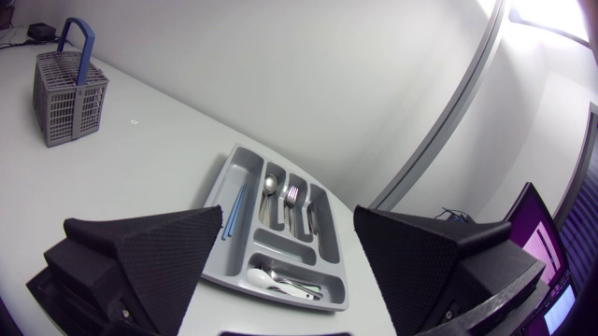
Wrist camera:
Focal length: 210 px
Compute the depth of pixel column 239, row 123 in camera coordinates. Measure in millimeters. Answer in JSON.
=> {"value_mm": 748}
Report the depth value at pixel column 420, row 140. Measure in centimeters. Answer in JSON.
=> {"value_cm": 83}
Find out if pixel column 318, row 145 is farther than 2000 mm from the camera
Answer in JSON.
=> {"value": false}
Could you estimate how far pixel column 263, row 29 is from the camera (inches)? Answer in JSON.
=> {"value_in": 24}
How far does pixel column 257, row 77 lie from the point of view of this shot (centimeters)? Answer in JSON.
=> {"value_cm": 68}
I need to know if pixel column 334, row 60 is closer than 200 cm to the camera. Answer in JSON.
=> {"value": true}
